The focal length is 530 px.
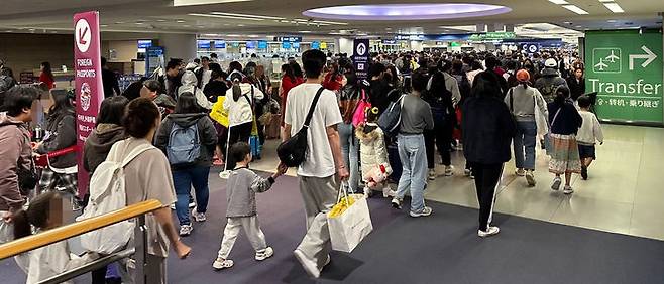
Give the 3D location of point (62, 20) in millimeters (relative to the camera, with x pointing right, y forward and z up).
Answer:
(-5730, 11305, 2581)

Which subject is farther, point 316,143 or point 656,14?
point 656,14

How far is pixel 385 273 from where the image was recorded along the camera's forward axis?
13.6 ft

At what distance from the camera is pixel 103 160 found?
343 centimetres

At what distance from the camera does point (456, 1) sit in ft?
27.9

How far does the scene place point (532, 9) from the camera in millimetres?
9070

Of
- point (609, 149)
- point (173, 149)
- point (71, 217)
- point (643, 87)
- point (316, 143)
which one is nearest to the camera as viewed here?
point (71, 217)

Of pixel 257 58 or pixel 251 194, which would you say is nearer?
pixel 251 194

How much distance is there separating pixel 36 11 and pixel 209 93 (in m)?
3.79

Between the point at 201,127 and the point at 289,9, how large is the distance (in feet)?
14.3

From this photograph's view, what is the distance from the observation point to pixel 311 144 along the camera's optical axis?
3992 mm

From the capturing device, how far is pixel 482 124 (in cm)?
479

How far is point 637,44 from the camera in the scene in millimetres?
11469

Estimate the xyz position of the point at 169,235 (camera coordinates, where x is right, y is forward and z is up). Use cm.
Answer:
(-85, 277, -49)

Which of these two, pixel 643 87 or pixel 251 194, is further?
pixel 643 87

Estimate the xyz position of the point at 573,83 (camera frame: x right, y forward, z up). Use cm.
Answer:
(534, 1176, 130)

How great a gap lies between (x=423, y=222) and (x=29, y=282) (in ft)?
12.2

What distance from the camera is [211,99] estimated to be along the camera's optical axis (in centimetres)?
790

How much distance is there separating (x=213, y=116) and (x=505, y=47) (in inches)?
1401

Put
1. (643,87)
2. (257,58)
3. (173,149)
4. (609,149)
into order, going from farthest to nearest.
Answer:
1. (257,58)
2. (643,87)
3. (609,149)
4. (173,149)

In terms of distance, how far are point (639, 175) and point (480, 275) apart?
14.6 ft

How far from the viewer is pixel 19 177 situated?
12.4 ft

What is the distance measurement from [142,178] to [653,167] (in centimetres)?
750
